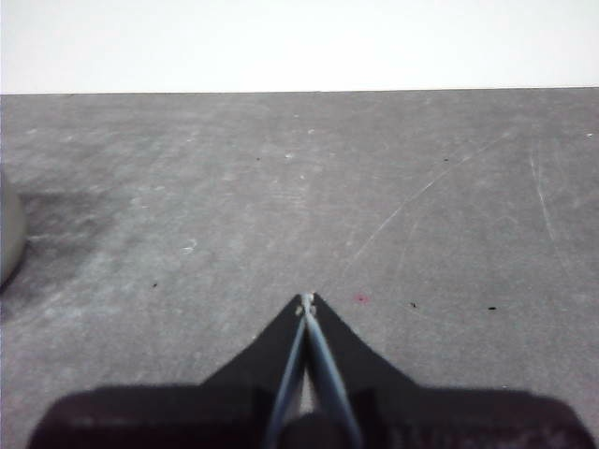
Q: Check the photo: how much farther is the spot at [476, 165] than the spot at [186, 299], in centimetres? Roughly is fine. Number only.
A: 16
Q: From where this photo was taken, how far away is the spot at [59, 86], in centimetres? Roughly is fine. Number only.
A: 81
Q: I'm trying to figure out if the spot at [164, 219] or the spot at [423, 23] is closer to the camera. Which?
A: spot at [164, 219]
